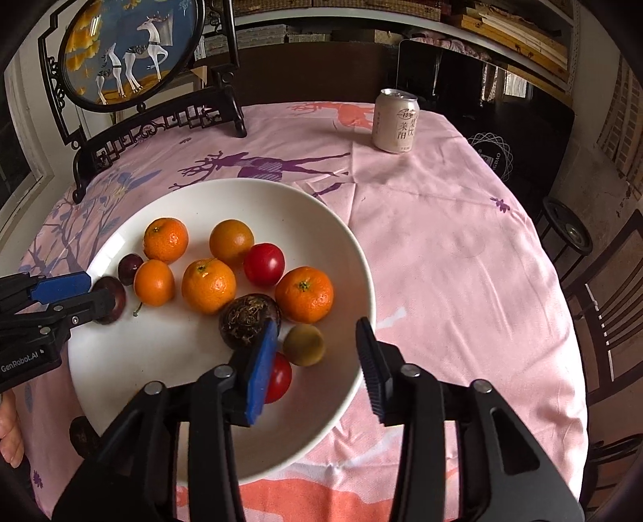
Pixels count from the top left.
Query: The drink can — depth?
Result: 272 millimeters
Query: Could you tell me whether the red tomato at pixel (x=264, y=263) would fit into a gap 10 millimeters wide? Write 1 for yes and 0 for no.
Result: 0
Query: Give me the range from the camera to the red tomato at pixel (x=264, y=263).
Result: 168 millimeters
